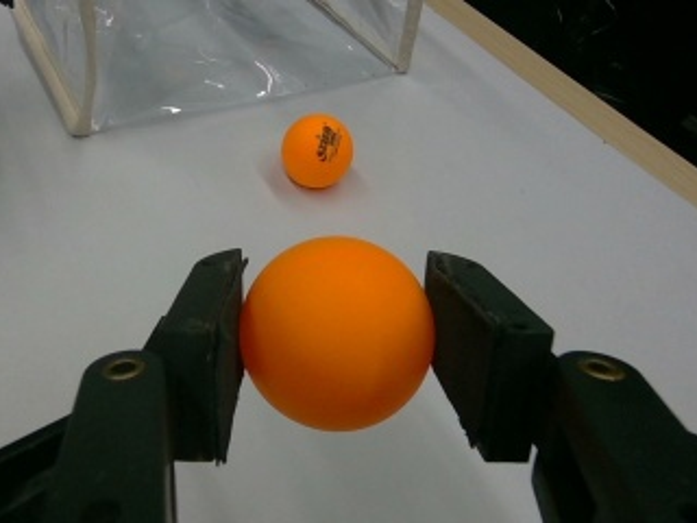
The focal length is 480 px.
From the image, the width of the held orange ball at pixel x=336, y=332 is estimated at 4 cm.
